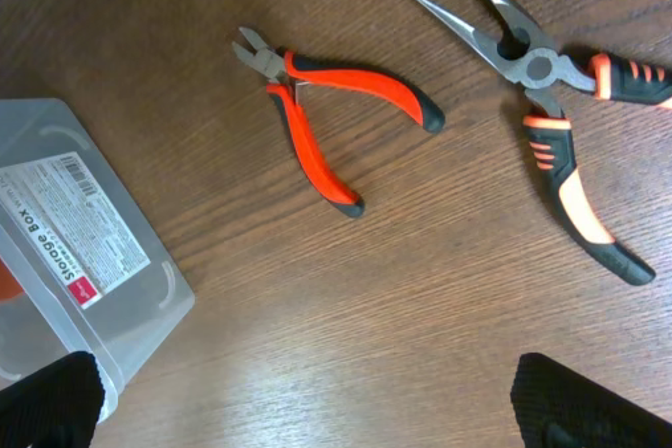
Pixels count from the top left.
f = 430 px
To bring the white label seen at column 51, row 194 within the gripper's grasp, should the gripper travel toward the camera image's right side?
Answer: No.
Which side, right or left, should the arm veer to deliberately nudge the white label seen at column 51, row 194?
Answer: Left.
